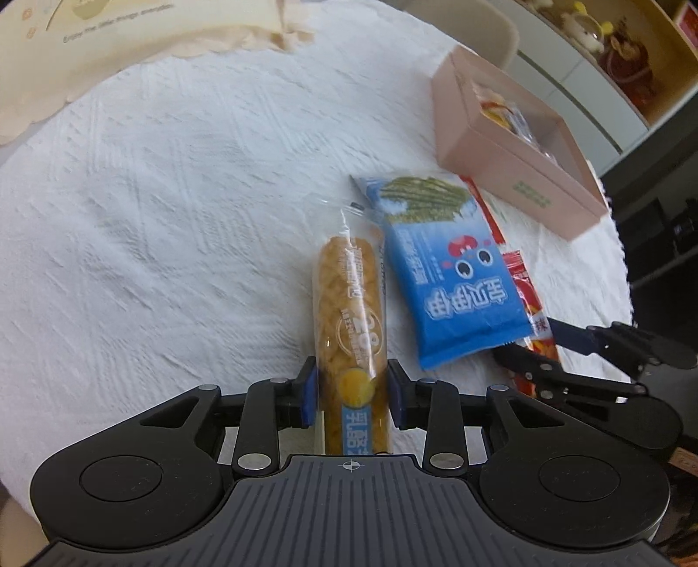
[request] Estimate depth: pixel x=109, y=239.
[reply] Approximately 0.151m
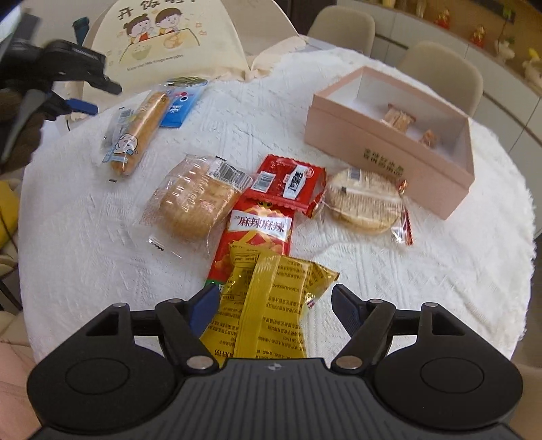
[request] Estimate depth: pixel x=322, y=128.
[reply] Approximately 0.269m
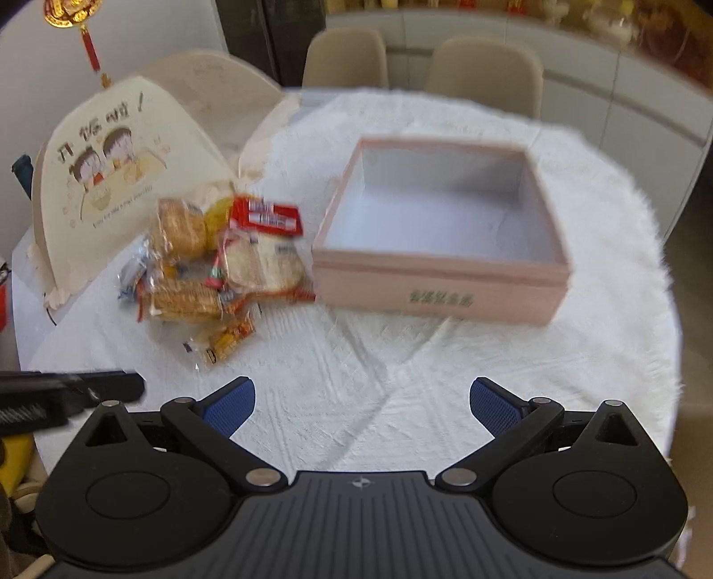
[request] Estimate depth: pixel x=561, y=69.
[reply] Approximately 0.786m
